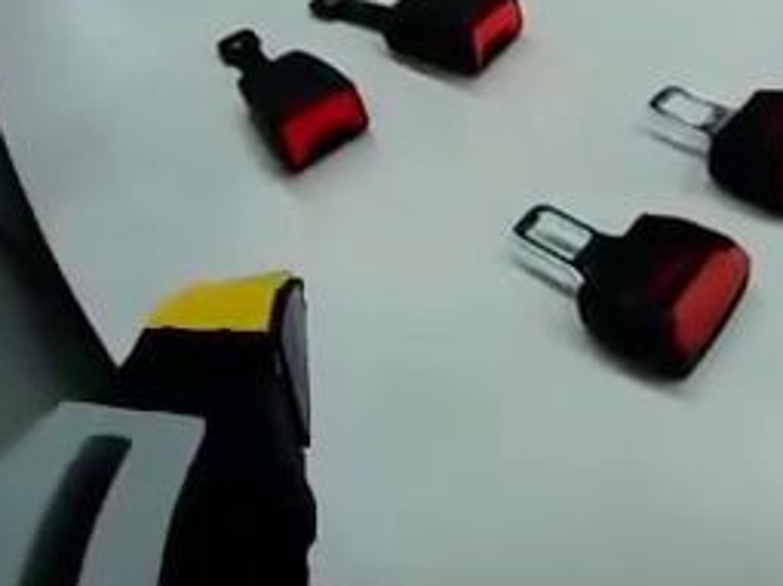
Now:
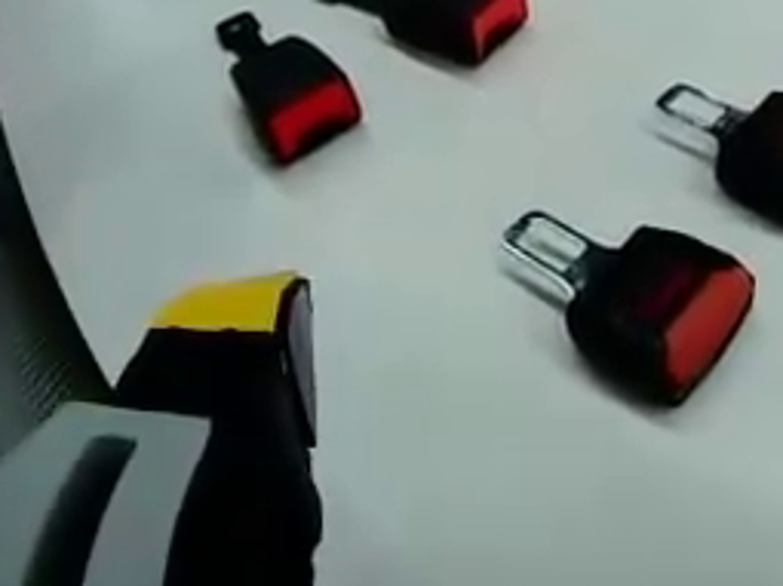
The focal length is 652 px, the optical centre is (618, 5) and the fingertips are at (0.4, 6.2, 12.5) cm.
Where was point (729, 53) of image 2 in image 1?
[712, 62]
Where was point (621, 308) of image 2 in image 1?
[630, 289]
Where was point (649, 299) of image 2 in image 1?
[654, 279]
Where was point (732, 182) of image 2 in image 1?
[723, 174]
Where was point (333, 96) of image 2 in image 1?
[341, 105]
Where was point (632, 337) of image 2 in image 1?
[642, 315]
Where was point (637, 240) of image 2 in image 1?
[639, 227]
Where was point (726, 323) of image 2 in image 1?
[725, 300]
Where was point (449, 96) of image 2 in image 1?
[450, 104]
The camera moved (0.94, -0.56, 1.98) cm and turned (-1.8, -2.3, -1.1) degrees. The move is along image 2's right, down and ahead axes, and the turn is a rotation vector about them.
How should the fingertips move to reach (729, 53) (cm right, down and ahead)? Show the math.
Same point in image 1: (712, 62)
Lens distortion: small
Corrected for the turn = (712, 62) rotated by (1.8, 2.3, 1.1) degrees = (738, 44)
Disparity in x = 738 − 729 = 9 px, too small to triangulate
Depth ≈ 34.7 cm
Right of the camera = (x − centre x) × depth ÷ focal length = (729 − 618) × 34.7 ÷ 652 = 5.9 cm
Down from the camera = (y − centre y) × depth ÷ focal length = (53 − 5) × 34.7 ÷ 652 = 2.6 cm
From the fingertips = (right, down, depth) − fingertips = (5.9, 2.6, 34.7) − (0.4, 6.2, 12.5) = (5.5, -3.6, 22.2) cm
If I closed now, would that point be between the fingertips? no
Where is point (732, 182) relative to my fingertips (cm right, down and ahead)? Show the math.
Same point in image 1: (723, 174)
Lens distortion: small
Corrected for the turn = (723, 174) rotated by (1.8, 2.3, 1.1) degrees = (746, 156)
Disparity in y = 156 − 182 = -26 px
Pixels from centre = 156 − 5 = 151 px
Depth = (focal length × move down − pixels from centre × move ahead) ÷ disparity = (652 × (-0.56) − 151 × 1.98) ÷ (-26) = (-365.12 − 298.98) ÷ (-26) = -664.1 ÷ (-26) = 25.5 cm
Right of the camera ≈ 4.6 cm
Down from the camera ≈ 7.2 cm
From the fingertips = (right, down, depth) − fingertips = (4.6, 7.2, 25.5) − (0.4, 6.2, 12.5) = (4.2, 1.0, 13.0) cm
If I closed now, would that point be between the fingertips? no
